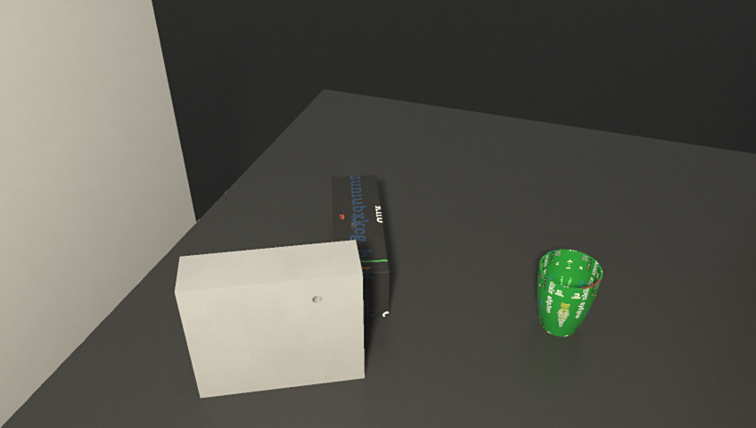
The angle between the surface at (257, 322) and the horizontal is 90 deg.
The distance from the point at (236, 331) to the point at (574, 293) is 0.295 metres.
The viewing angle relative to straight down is 54 deg.
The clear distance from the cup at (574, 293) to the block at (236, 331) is 0.170 metres.
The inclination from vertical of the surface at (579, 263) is 2 deg.
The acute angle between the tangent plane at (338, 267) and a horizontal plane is 0 deg.
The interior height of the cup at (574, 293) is 0.068 metres.
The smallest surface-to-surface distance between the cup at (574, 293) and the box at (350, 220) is 0.139 metres.
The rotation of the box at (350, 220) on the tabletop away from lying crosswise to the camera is 86 deg.
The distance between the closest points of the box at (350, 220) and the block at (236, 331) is 0.032 metres.
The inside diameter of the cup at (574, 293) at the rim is 0.053 metres.
